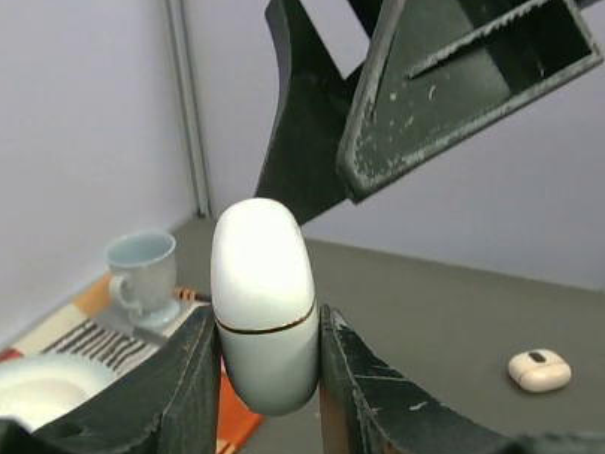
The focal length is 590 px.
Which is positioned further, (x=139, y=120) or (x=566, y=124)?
(x=139, y=120)

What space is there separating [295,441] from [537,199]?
46.6 centimetres

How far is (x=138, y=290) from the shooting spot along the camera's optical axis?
66.5 cm

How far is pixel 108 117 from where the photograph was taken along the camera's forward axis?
82.6 centimetres

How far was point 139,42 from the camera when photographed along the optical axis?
862mm

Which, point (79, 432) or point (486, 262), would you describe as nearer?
point (79, 432)

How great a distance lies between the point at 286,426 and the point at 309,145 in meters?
0.368

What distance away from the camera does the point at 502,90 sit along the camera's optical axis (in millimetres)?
174

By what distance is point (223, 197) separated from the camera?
3.357 feet

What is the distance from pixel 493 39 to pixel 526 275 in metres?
0.719

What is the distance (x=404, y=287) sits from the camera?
0.757m

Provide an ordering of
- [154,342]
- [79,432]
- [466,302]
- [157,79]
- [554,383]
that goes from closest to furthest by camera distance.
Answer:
[79,432]
[554,383]
[154,342]
[466,302]
[157,79]

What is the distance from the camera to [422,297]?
0.733m

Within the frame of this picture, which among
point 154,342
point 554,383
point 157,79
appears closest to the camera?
point 554,383

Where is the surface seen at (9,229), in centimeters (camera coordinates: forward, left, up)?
(70.4, 36.5, -0.3)

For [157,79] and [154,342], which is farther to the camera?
[157,79]

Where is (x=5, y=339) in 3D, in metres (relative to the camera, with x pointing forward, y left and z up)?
(0.717, 0.380, -0.144)

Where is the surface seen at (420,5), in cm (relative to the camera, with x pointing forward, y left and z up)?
(17.0, -3.3, 6.3)

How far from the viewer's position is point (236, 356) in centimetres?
12.2

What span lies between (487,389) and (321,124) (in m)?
0.418

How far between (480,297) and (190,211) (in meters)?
0.528

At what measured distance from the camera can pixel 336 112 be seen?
0.873 ft

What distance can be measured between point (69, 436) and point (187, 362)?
0.037m
